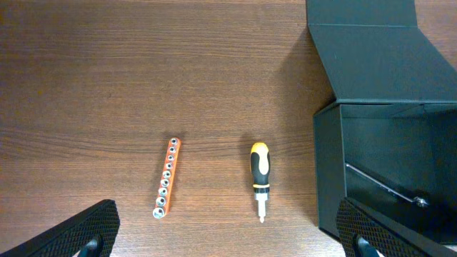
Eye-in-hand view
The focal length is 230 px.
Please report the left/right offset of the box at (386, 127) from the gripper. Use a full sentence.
Seen from the wrist camera, the box at (386, 127) is offset from the fingertips by 26.4 centimetres right.
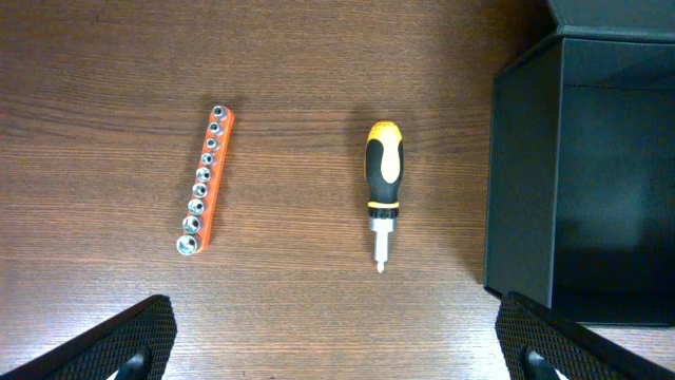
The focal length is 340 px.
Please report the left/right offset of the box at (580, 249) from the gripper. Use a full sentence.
Seen from the wrist camera, the box at (580, 249) is offset from the fingertips by 20.7 centimetres right.
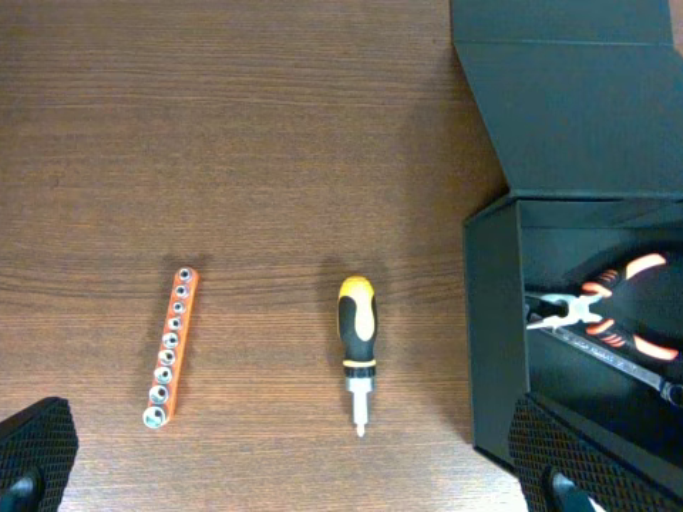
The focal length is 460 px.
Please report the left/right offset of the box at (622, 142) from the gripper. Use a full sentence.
Seen from the wrist camera, the box at (622, 142) is offset from the fingertips by 24.0 centimetres right.
